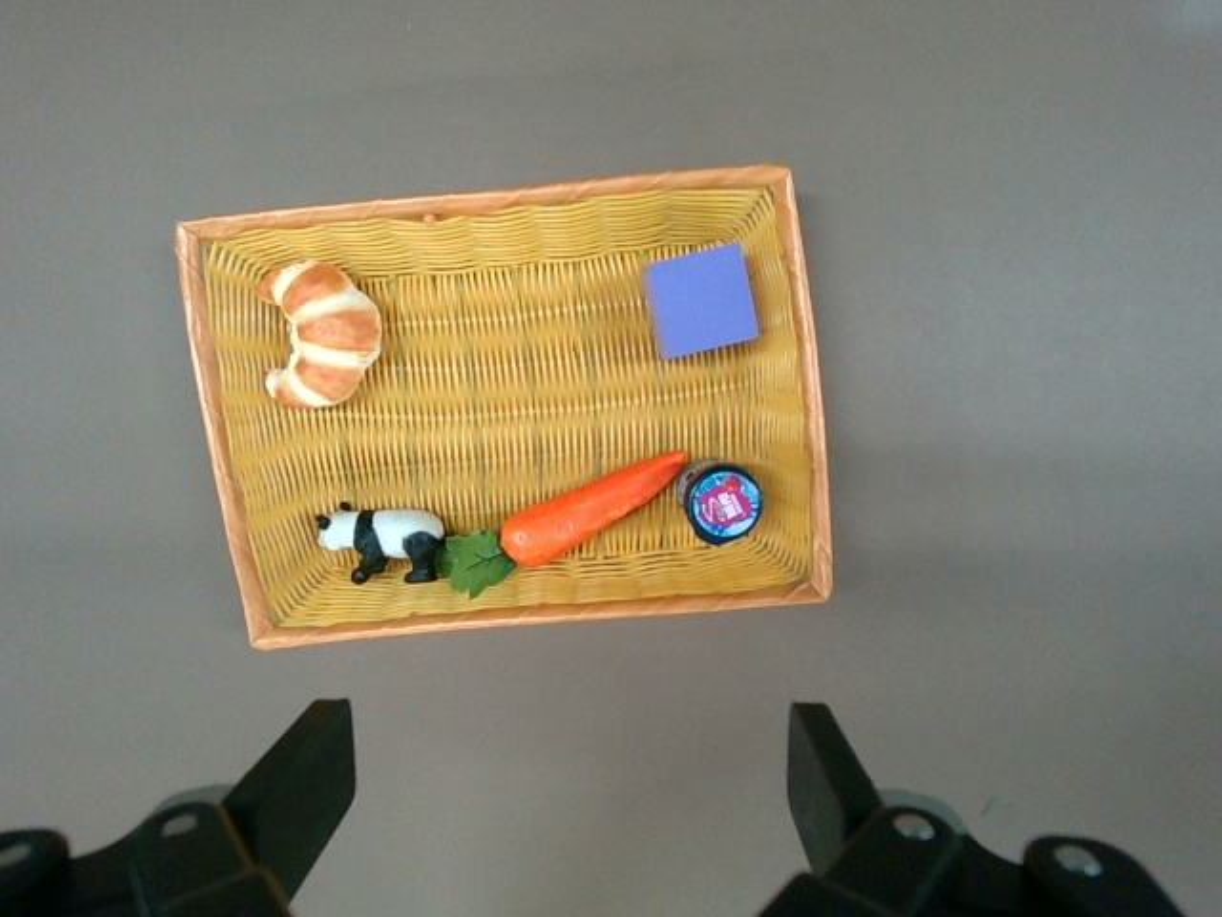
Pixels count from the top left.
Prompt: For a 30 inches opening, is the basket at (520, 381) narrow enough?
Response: yes

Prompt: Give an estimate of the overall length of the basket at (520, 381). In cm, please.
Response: 39.7 centimetres

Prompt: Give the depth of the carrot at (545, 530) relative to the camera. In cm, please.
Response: 51.0 centimetres

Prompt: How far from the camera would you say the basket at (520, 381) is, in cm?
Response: 53.4 centimetres

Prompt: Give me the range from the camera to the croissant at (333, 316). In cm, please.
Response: 48.3 centimetres

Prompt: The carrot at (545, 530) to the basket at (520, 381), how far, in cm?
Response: 11.0 centimetres

